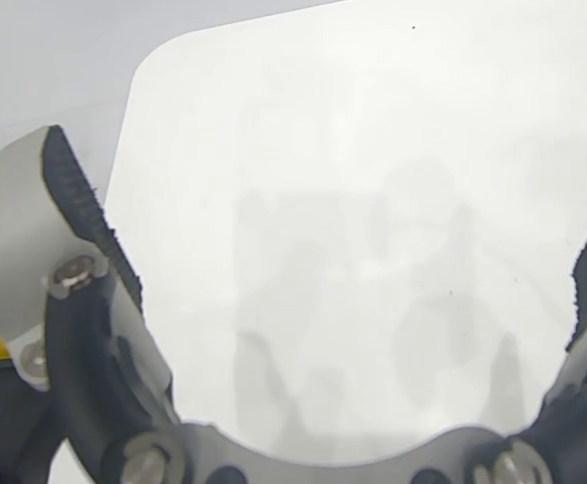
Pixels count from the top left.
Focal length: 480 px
### Is the spot at pixel column 466, row 243 farther from the camera than the spot at pixel column 159, row 42, or is it the other way around? Format: JSON
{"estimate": "spot at pixel column 159, row 42"}

### Please identify which of the spot at pixel column 524, row 129 and the spot at pixel column 20, row 92 is nearest the camera. Format: JSON
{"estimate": "spot at pixel column 524, row 129"}

### For the log: distance between the spot at pixel column 465, row 447 and the spot at pixel column 524, row 129? Use inches. Roughly is fine. Format: JSON
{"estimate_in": 11}

### How much distance separates the camera from the spot at pixel column 310, row 261? Use inches. Roughly is fine. Format: JSON
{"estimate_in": 11}

### Depth estimate for the spot at pixel column 329, row 223, please. Use inches. Roughly is fine. Format: JSON
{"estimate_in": 11}

